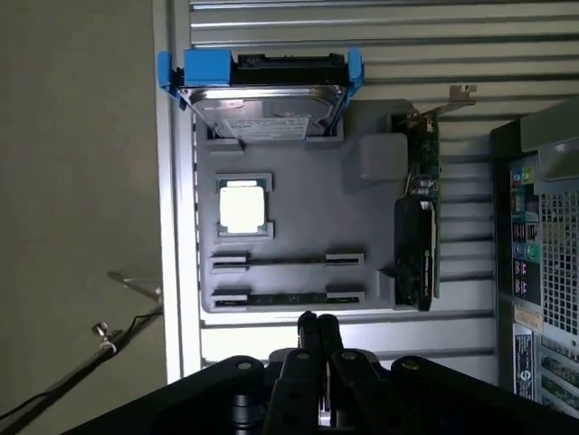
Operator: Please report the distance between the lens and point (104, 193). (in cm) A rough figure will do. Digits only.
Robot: 122
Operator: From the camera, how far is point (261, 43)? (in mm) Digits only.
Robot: 359
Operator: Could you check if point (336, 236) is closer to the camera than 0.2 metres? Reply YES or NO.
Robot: NO.
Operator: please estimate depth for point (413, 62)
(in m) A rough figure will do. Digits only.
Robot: 0.36
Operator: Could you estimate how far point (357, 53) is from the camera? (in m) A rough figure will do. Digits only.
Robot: 0.19
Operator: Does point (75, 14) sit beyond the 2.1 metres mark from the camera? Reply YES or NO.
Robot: NO.
